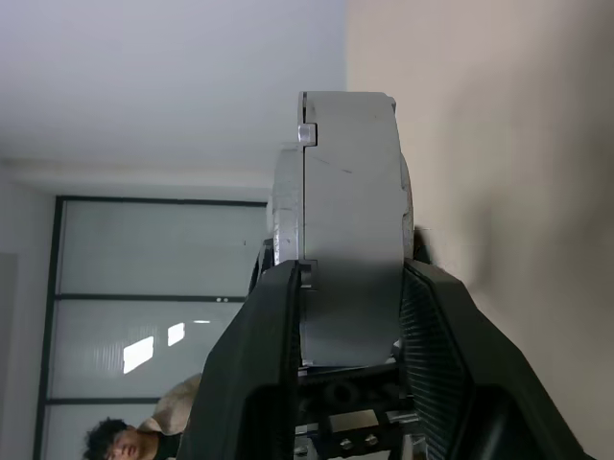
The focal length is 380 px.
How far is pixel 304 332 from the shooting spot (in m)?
0.097

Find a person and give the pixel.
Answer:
(115, 441)

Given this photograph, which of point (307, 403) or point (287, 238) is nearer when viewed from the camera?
point (287, 238)

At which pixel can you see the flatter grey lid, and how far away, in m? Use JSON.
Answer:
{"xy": [289, 192], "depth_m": 0.099}

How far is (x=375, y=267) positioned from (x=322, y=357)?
0.099 feet

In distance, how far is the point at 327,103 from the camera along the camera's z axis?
107 mm

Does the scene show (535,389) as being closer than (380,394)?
Yes

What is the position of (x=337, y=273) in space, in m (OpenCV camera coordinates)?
(0.008, 0.011, 0.091)

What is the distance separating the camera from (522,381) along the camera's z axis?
0.200 ft

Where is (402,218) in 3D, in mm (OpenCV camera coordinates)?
(24, -3, 92)

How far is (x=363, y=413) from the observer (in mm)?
136

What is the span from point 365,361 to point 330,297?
0.080 ft

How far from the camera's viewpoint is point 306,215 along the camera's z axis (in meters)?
0.092

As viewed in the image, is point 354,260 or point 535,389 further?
point 354,260

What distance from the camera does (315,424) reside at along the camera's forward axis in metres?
0.138

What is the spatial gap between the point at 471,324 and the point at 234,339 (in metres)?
0.042

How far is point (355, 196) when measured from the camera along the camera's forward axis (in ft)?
0.305

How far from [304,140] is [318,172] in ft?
0.034

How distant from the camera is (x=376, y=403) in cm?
13.9
